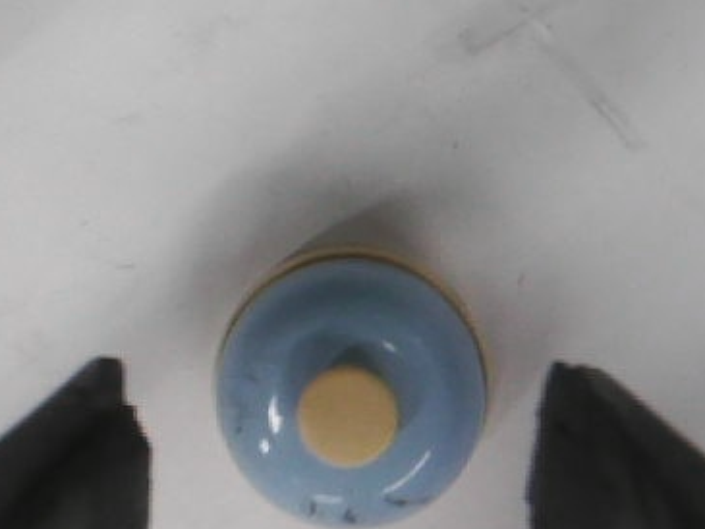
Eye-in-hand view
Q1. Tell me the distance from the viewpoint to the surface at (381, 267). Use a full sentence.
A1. The camera sees the surface at (381, 267) at a depth of 0.193 metres.

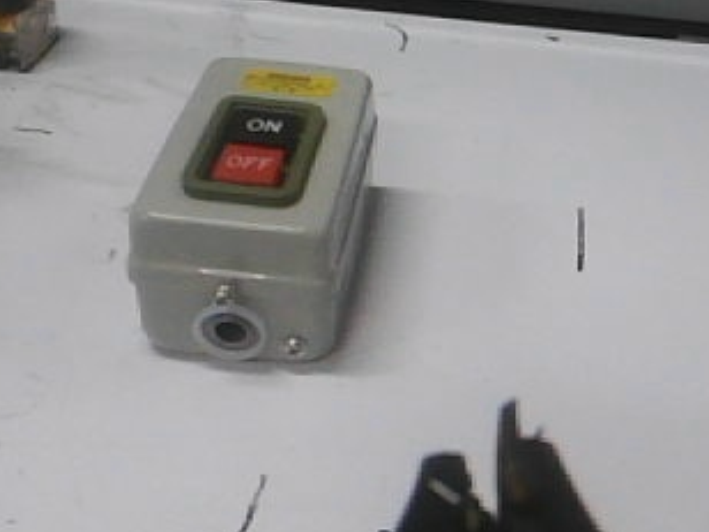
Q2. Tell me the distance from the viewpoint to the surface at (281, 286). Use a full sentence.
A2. The camera sees the surface at (281, 286) at a depth of 0.316 metres.

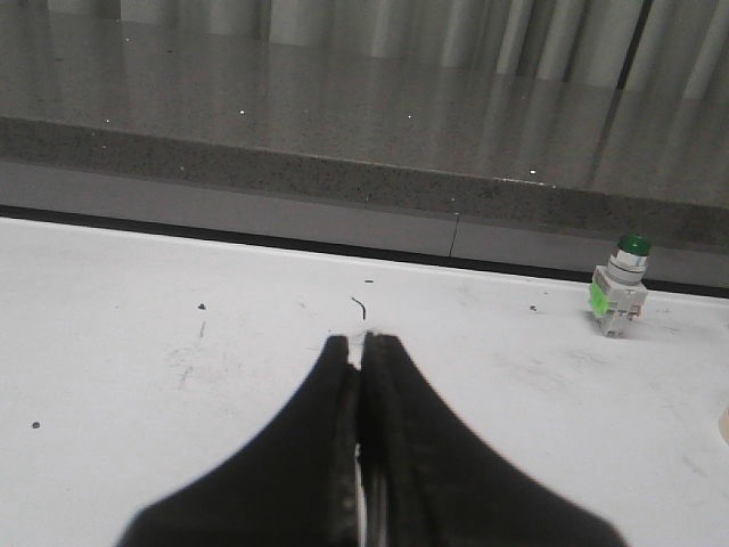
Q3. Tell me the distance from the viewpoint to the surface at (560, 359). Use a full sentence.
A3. The camera sees the surface at (560, 359) at a depth of 0.435 metres.

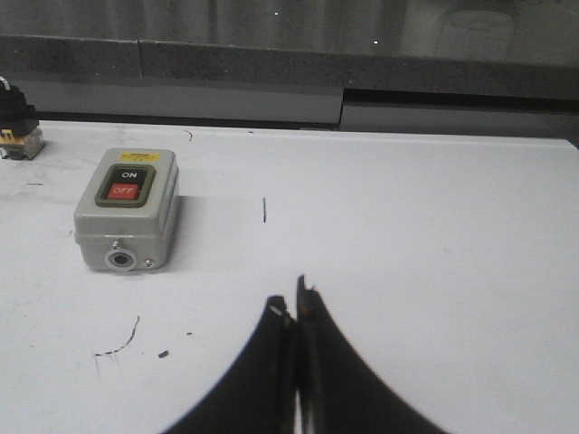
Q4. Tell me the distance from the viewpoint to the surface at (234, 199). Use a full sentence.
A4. The camera sees the surface at (234, 199) at a depth of 0.407 metres.

